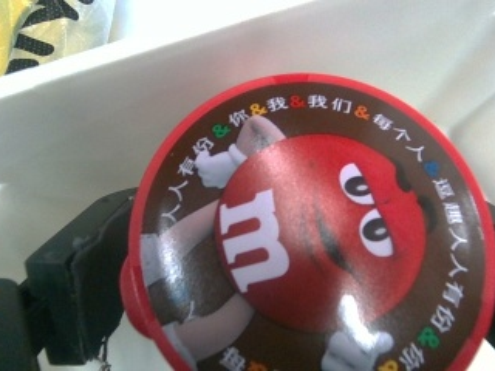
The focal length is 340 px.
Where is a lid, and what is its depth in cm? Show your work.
Location: (313, 262)
Endpoints: (132, 222), (491, 222)
Apparent size = 491 - 132 = 359 px
Physical size ≈ 6.2 cm
Depth = focal length × physical size / apparent size = 340 × 6.2 / 359 = 5.9 cm
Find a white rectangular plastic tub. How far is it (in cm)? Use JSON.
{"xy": [45, 136], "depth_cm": 7.3}
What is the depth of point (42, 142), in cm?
7.5
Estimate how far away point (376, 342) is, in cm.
5.2
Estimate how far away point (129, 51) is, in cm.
6.5
